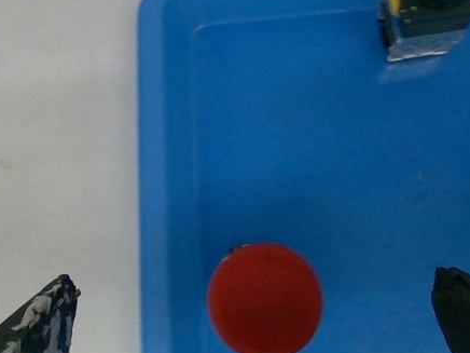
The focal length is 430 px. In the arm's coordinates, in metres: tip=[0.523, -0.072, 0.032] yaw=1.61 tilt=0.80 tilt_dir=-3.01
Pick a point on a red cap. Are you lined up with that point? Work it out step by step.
Red cap: at (264, 300)
Going straight down, the gripper lands at: (260, 290)
Error right in the picture ≈ 0.001 m
Error up in the picture ≈ -0.003 m
Picture right, in the arm's axes = (cos(yaw), sin(yaw)) = (cos(1.61), sin(1.61)) = (-0.039, 0.999)
Picture up, in the arm's axes = (-sin(yaw), cos(yaw)) = (-0.999, -0.039)
Move = error right × picture right + error up × picture up = 0.001 × (-0.039, 0.999) + (-0.003) × (-0.999, -0.039) = (0.003, 0.001) m
Goal = tip + move = (0.523, -0.072) + (0.003, 0.001) = (0.526, -0.071) m
Distance to move = √(0.003² + 0.001²) = 0.003 m
Lined up (within 0.02 m)? 0.003 < 0.02, so yes
